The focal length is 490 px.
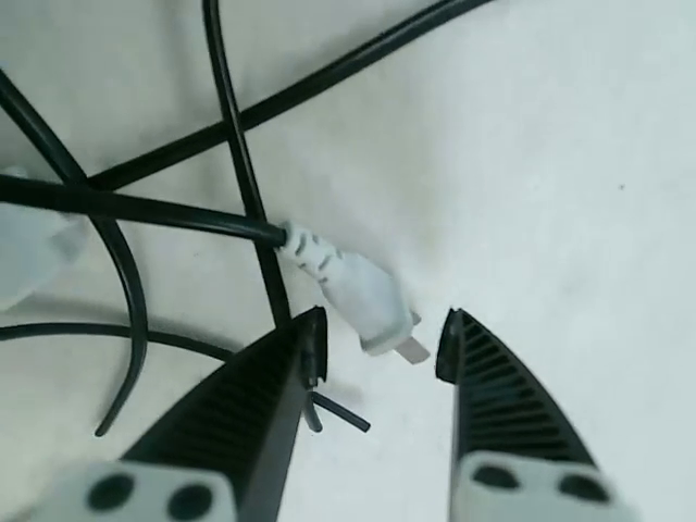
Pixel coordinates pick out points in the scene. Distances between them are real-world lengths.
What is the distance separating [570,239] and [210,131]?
10.1 cm

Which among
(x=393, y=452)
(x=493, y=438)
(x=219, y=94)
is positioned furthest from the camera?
(x=393, y=452)

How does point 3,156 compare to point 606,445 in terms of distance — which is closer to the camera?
point 3,156

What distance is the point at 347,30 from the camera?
116mm

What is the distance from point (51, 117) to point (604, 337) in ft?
0.54

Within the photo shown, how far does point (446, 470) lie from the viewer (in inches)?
6.73

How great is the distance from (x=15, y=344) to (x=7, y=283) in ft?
0.12

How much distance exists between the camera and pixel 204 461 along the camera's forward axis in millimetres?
82

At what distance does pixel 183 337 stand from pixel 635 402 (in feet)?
0.48

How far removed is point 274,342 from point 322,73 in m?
0.06

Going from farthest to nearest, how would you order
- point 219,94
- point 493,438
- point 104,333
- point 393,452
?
point 393,452, point 104,333, point 219,94, point 493,438

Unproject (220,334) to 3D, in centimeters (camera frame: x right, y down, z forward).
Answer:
(-4.1, 2.2, 14.5)

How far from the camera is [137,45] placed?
0.11m

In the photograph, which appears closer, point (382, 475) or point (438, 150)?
point (438, 150)

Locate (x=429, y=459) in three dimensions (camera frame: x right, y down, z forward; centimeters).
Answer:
(2.4, 6.8, 16.8)

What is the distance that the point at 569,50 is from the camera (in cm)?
12.0

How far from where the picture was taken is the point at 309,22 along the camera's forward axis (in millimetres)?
115

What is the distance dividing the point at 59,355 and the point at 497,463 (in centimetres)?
12.9

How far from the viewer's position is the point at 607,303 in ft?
0.49

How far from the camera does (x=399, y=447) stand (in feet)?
0.54

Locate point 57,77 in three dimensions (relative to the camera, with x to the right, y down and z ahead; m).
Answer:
(-0.071, -0.043, 0.116)

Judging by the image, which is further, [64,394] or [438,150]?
[64,394]

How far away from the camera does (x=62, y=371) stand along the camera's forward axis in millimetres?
147
